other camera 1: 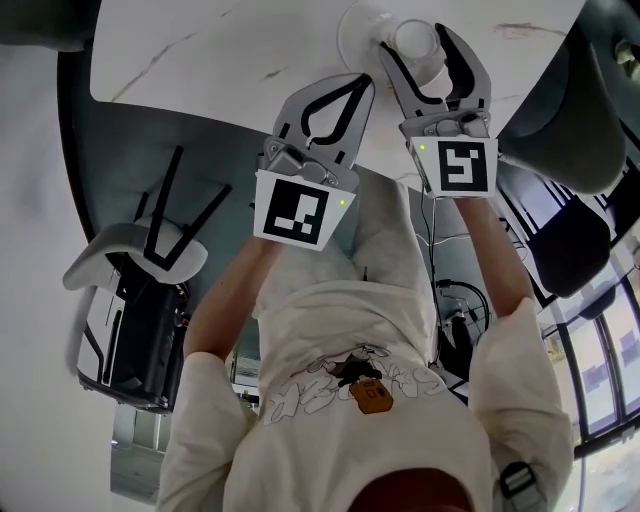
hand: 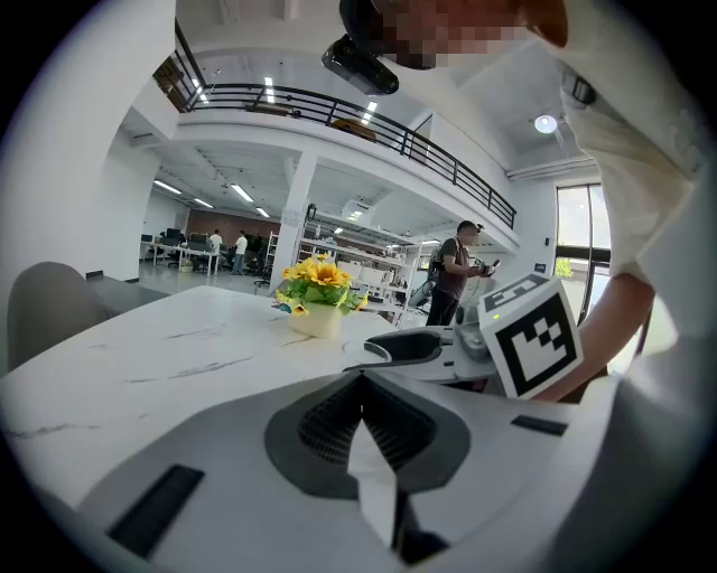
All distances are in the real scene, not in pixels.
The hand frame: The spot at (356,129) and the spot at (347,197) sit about 1.56 metres from each other.
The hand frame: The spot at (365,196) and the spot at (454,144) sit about 2.43 metres from each other.
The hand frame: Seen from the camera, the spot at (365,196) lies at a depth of 3.54 metres.
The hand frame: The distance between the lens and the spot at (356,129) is 2.36 metres.
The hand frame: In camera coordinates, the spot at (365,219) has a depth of 2.53 metres.
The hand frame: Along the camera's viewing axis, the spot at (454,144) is 2.89 metres out.
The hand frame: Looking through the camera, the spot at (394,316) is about 3.16 metres away.
